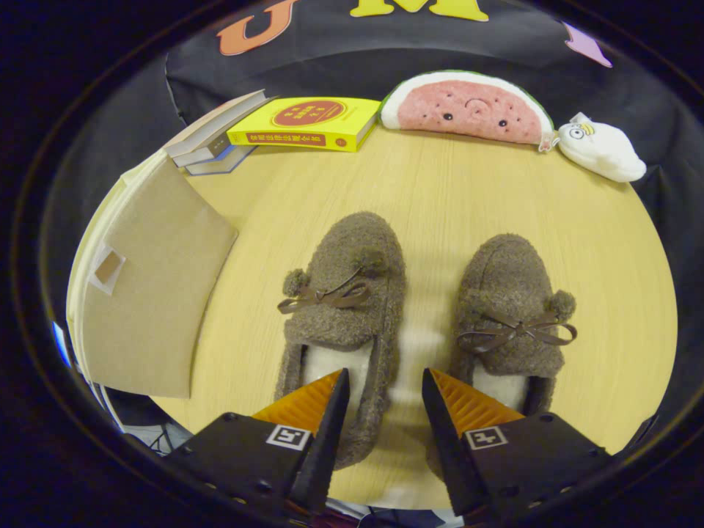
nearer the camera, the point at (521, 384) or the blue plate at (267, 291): not in frame
tabletop in frame: 1
watermelon plush position in the image: (470, 110)
the point at (550, 211) z-depth: 8.8 inches
yellow book pixel: (309, 121)
the point at (545, 414) vs the point at (472, 413) nearer: the point at (545, 414)
